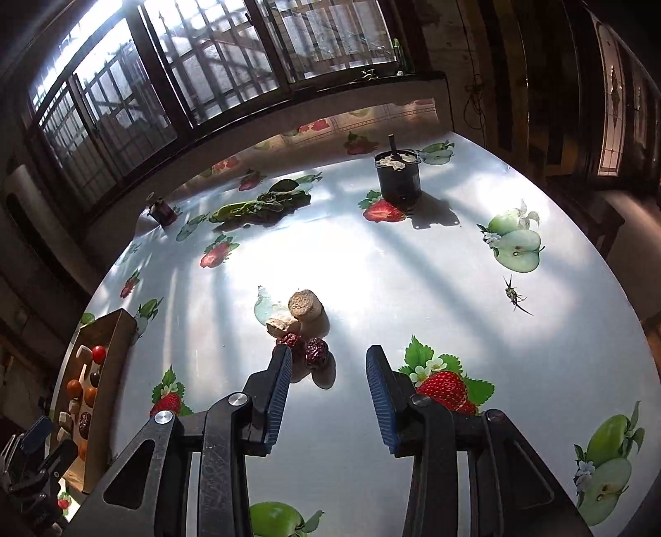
Which of the black pot near (x=398, y=176) and the surface at (x=399, y=304) is at the front, depth-wise? -> The surface at (x=399, y=304).
Need depth of the surface at (x=165, y=167) from the camera. A rough figure will do. -> 1073 mm.
Range to the surface at (x=268, y=412)? A rough figure will do. -> 75 mm.
Estimate the camera's range to the surface at (x=444, y=219). A rough figure will do. -> 276 mm.
